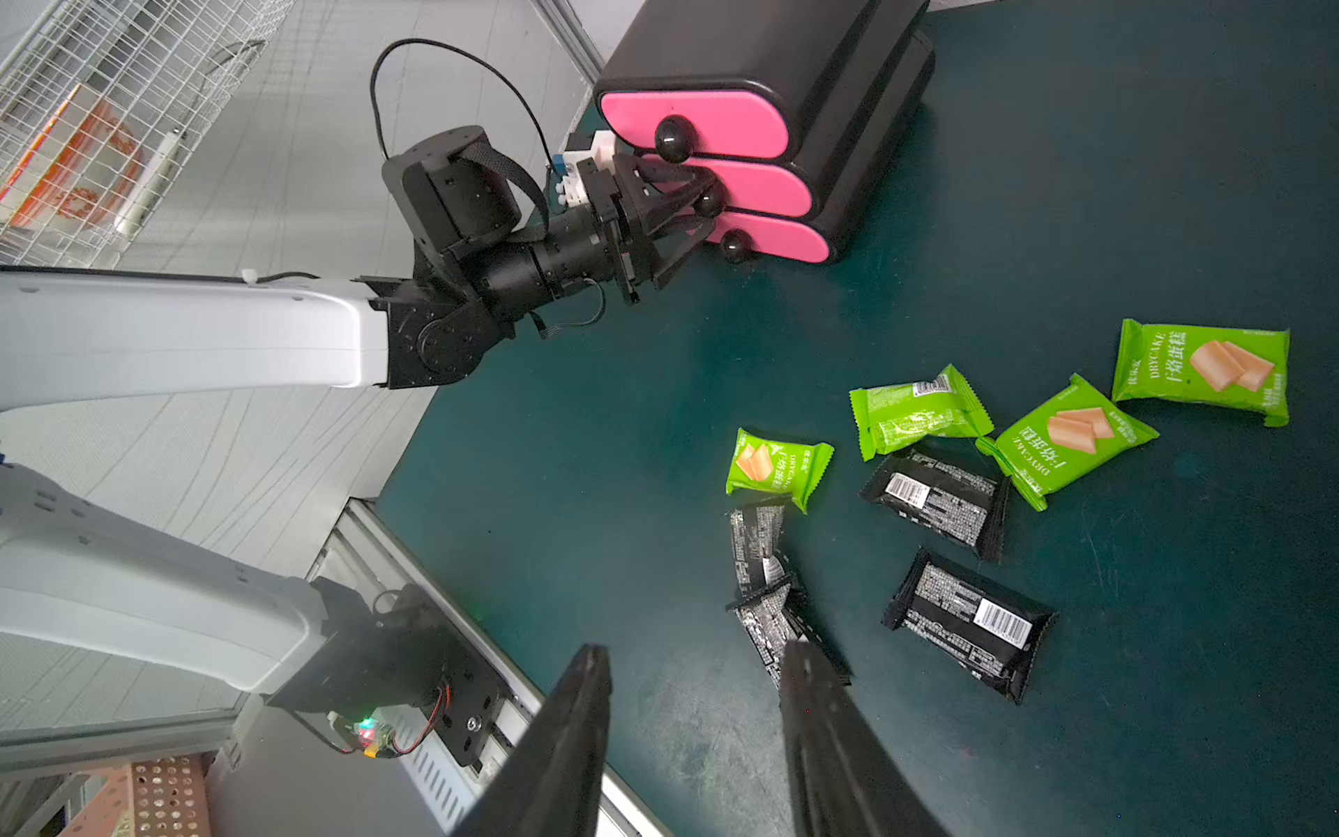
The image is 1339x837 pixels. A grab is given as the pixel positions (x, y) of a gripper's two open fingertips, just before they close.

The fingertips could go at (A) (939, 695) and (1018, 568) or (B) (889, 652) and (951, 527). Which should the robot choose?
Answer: A

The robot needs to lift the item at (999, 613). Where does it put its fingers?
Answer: [[895, 573], [1048, 664]]

